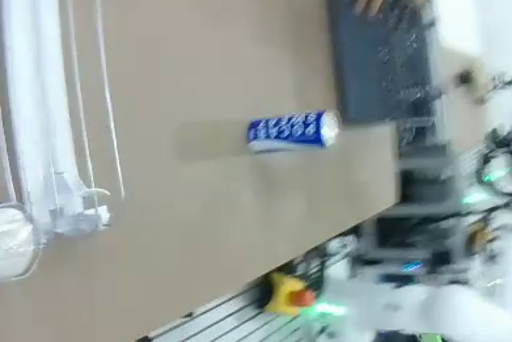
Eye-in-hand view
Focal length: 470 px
the can @ (303, 130) depth from viewpoint (centimeters) ... 65
the can @ (303, 130) physical width (centimeters) ... 5
